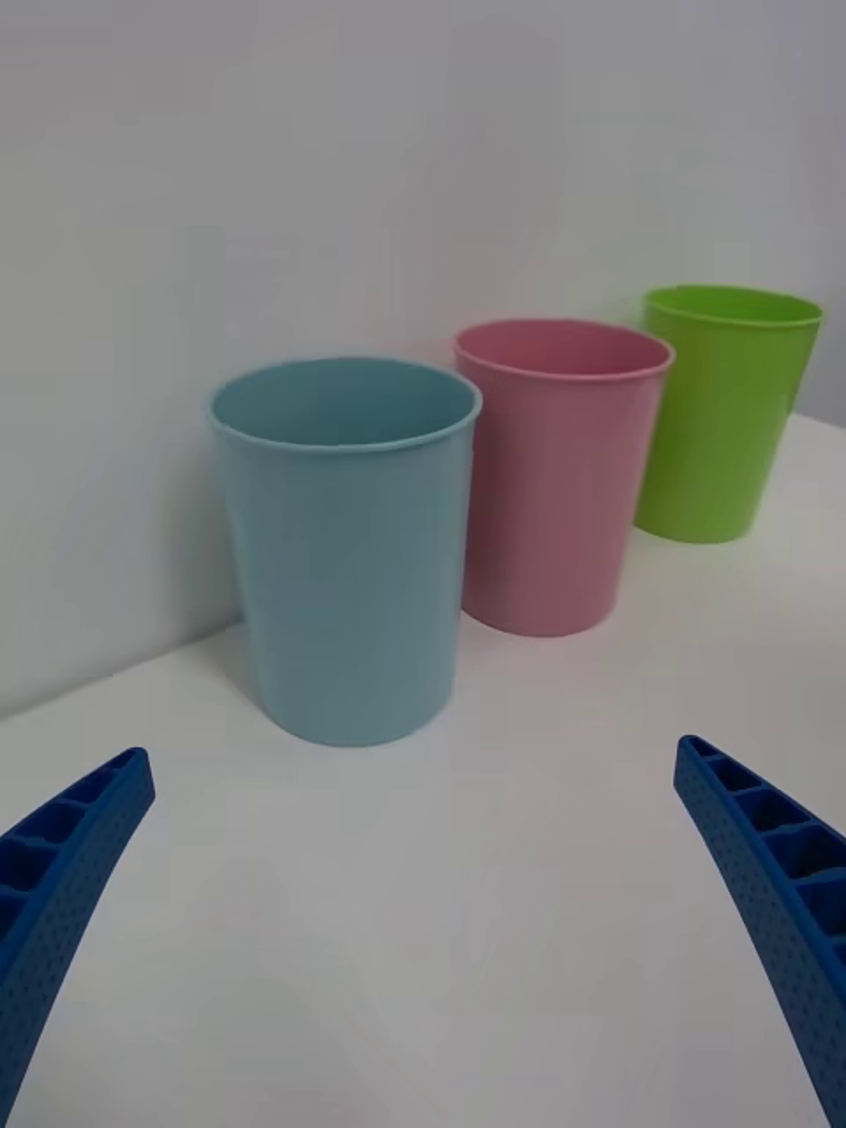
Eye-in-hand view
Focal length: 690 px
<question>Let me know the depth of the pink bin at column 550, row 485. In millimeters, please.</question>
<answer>Approximately 505 mm.</answer>
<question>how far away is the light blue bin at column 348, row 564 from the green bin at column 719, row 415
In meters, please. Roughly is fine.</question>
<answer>Approximately 0.43 m.</answer>
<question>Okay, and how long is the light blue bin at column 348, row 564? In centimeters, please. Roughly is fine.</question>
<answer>Approximately 27 cm.</answer>
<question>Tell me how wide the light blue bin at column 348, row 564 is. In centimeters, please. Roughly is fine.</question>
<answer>Approximately 14 cm.</answer>
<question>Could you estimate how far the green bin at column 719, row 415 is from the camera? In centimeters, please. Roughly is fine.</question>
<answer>Approximately 64 cm.</answer>
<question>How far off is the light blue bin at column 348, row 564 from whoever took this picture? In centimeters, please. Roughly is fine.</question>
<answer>Approximately 40 cm.</answer>
